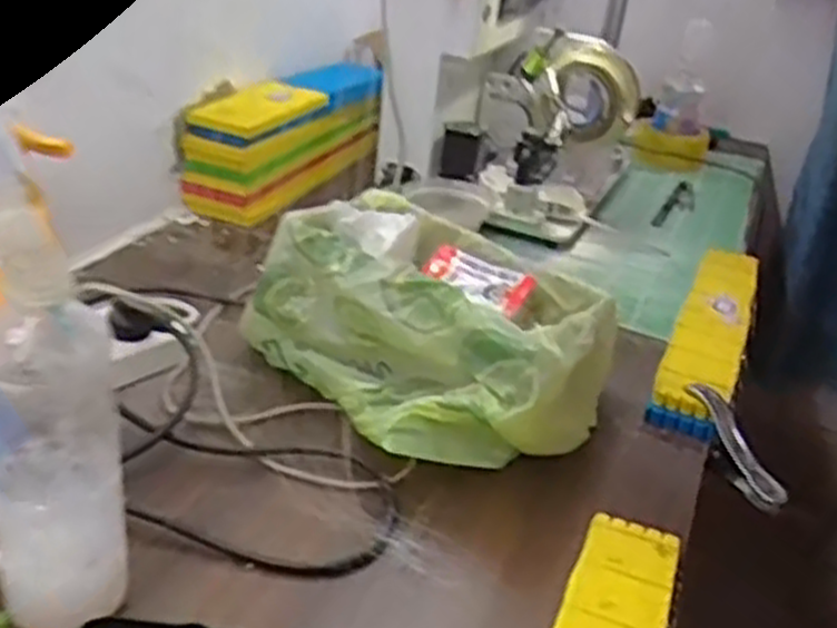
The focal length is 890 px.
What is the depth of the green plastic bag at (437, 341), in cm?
68.9
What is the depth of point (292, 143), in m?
1.001
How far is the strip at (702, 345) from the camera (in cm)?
83.9
